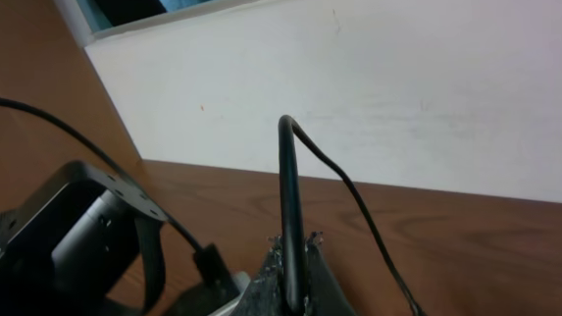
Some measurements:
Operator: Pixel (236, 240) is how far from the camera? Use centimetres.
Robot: 56.8 centimetres
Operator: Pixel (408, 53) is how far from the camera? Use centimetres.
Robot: 46.3 centimetres
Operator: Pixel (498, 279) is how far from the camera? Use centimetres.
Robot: 38.6 centimetres
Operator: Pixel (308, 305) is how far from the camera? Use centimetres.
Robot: 6.5 centimetres
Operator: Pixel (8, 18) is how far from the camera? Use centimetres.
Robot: 72.1 centimetres
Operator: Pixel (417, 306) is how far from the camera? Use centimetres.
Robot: 38.2 centimetres
